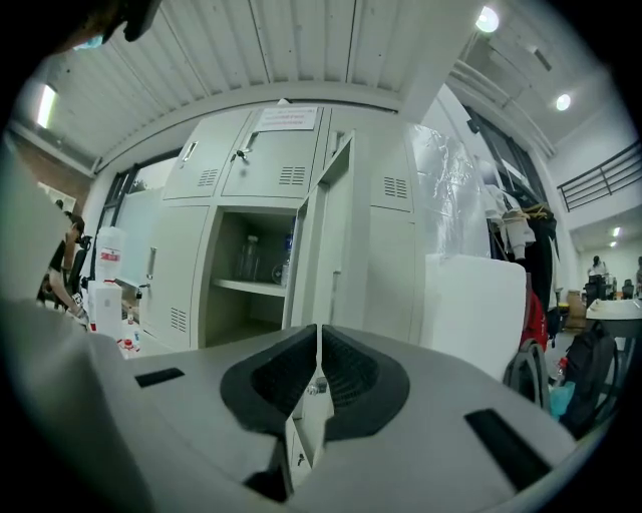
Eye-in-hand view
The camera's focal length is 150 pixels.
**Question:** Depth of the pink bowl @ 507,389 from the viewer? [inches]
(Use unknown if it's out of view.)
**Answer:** unknown

**Question:** Let me know the depth of point 281,176. [inches]
**Answer:** Approx. 15.5 inches.

**Question:** Would you say point 412,312 or the door @ 336,240 is farther from the camera? (Use unknown if it's out of view.)
**Answer:** Point 412,312.

